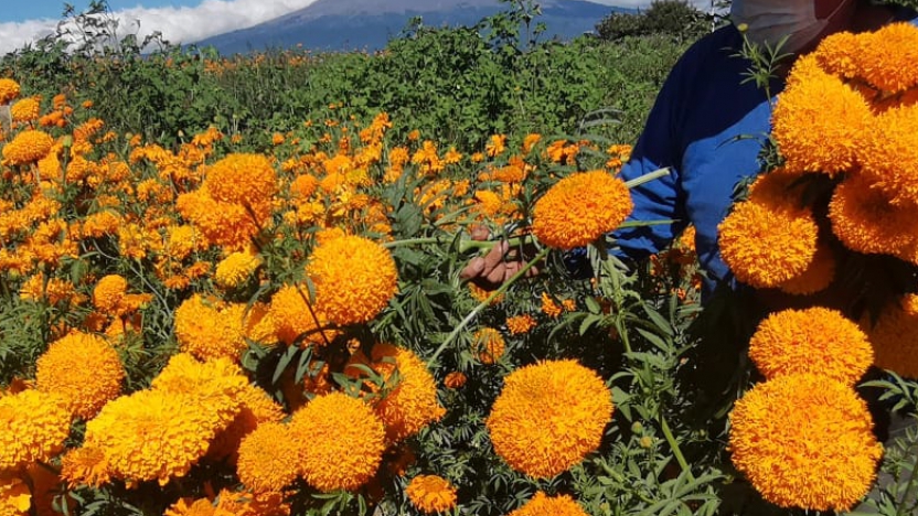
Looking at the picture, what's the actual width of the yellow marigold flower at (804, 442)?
3.8 in
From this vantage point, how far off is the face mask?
39.6 in
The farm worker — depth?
42.0 in
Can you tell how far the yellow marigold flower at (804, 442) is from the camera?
24.5 in
